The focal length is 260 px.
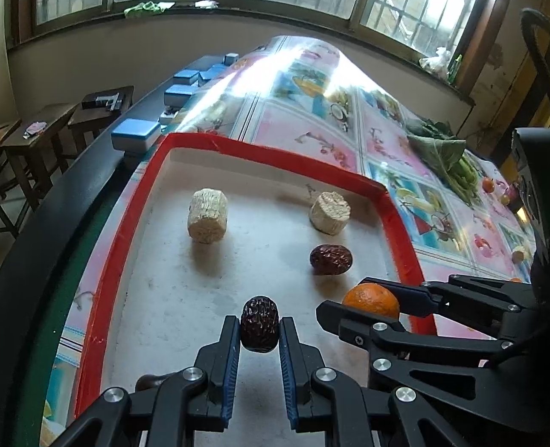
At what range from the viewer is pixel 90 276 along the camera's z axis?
5.40 inches

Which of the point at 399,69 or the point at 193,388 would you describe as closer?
the point at 193,388

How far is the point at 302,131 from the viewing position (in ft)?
0.92

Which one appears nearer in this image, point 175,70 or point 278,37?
point 278,37

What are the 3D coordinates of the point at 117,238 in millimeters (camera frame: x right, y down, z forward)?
(-83, 6, 122)

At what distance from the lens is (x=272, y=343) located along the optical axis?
10.6 centimetres

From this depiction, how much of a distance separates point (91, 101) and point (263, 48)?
2.935ft

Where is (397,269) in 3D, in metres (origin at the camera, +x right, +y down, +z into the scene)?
(0.102, 0.036, 0.198)

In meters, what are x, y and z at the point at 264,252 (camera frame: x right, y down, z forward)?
(-0.007, 0.020, 0.178)

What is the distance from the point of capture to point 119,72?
100.9cm

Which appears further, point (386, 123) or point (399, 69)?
point (399, 69)

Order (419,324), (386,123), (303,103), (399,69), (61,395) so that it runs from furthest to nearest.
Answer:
(399,69) → (386,123) → (303,103) → (419,324) → (61,395)

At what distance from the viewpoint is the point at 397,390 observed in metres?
0.06

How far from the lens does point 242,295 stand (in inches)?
6.06

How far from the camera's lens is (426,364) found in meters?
0.07

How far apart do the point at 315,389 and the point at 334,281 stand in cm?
11.7

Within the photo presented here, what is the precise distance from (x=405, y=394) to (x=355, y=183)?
196 millimetres

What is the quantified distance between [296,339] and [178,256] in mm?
97

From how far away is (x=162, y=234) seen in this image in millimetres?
163

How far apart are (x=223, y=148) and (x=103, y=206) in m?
0.11

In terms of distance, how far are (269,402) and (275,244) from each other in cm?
10.6

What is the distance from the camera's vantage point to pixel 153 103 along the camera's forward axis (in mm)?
310

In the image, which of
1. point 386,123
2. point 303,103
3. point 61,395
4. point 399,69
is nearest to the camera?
point 61,395
